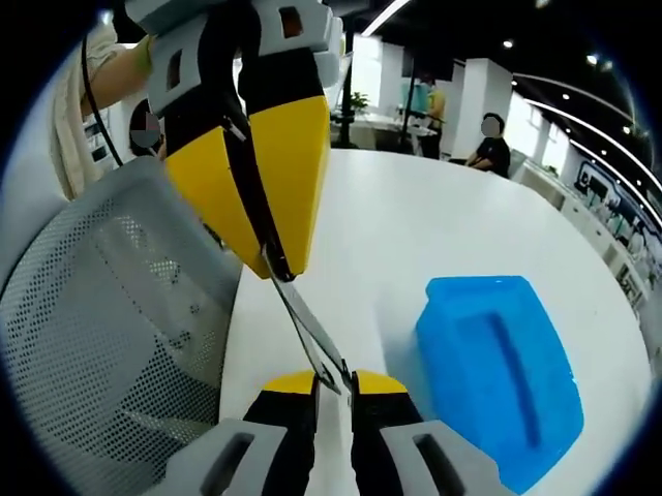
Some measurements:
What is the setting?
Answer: It is a white tabletop in a bright, open indoor room that looks like an office or lab.
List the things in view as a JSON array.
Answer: ["grippers with yellow tips", "thin metal pieces", "grey mesh basket", "blue container", "white table", "people", "black cable", "pillar", "ceiling lights", "plant"]
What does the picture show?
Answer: Two yellow-tipped grippers meet at thin metal pieces above a white table, with a grey mesh basket on the left, a blue container on the right and people in the background.
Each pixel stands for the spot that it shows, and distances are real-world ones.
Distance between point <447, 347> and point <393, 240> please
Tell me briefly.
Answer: approx 17.2 centimeters
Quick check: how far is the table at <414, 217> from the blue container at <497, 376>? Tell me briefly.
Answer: Estimated: 25.4 centimeters.
